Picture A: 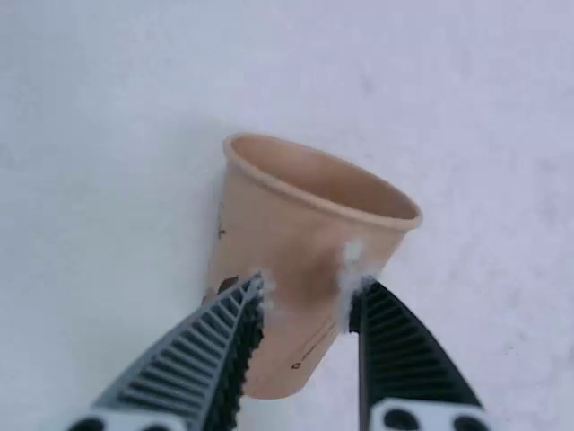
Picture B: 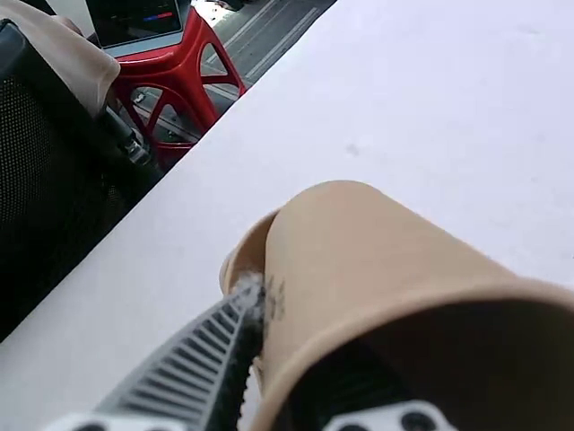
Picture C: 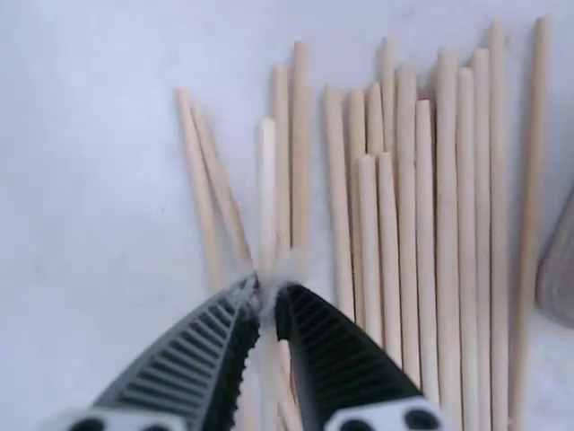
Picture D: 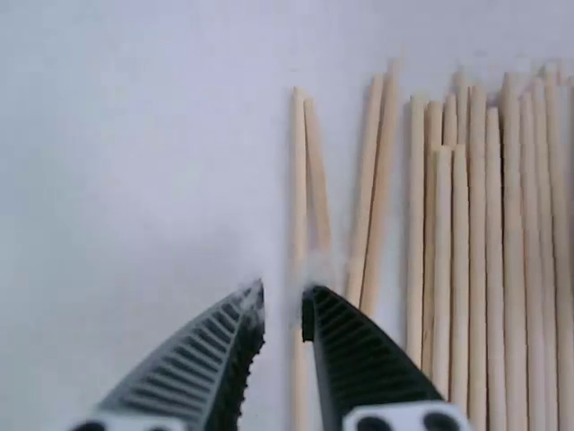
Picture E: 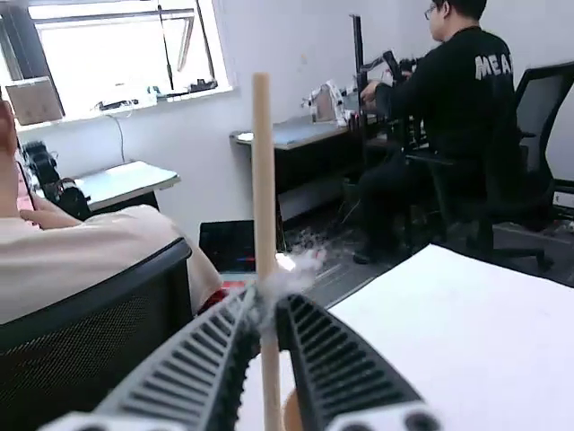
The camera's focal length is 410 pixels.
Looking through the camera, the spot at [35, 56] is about 161.0 centimetres away.
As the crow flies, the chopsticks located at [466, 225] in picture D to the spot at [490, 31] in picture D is 7.8 centimetres.
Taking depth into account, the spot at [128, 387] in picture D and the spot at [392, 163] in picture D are 12.1 centimetres apart.
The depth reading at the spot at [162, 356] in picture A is 9.5 centimetres.
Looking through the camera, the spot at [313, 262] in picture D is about 16.8 centimetres away.
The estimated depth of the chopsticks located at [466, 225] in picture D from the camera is 15.9 centimetres.
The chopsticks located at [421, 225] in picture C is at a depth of 13.9 centimetres.
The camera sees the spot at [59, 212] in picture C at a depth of 14.7 centimetres.
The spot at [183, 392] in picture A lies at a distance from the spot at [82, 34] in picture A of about 15.7 centimetres.
